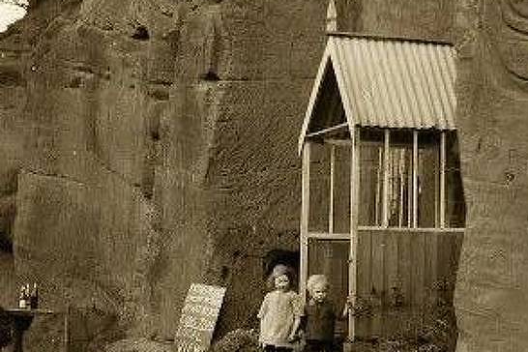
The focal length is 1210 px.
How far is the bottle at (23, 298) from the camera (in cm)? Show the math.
Endpoints: (24, 284), (25, 309)
Physical size ≈ 29.5 cm
Size in the image = √((25 − 24)² + (309 − 284)²) = 25 px
Distance from the camera = focal length × physical size / size in the image = 1210 × 29.5 / 25 = 1427.8 cm
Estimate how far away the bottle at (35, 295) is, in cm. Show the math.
Endpoints: (34, 282), (34, 309)
Physical size ≈ 30.8 cm
Size in the image = 309 − 282 = 27 px
Distance from the camera = focal length × physical size / size in the image = 1210 × 30.8 / 27 = 1380.3 cm
